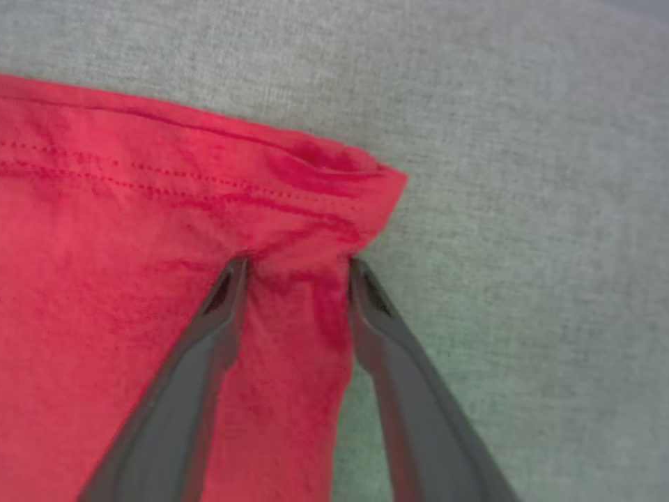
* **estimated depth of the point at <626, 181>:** 12cm
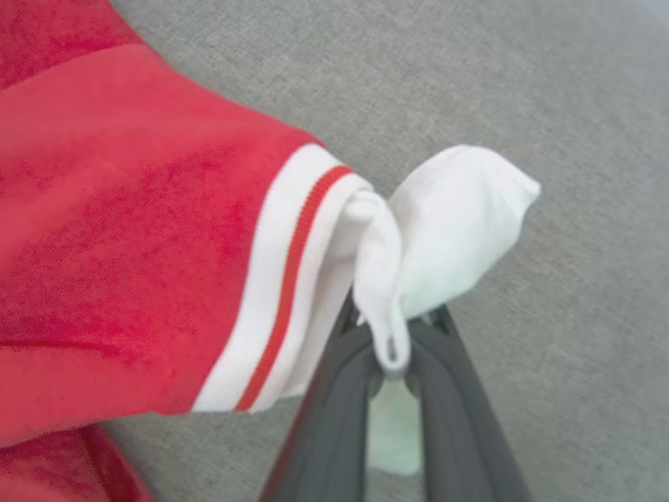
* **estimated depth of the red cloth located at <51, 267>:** 12cm
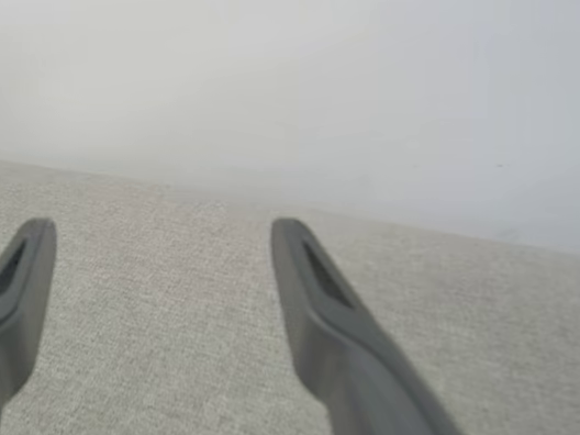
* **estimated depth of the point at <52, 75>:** 56cm
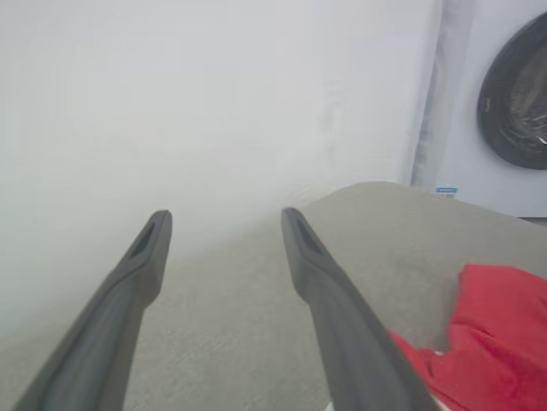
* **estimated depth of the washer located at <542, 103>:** 90cm
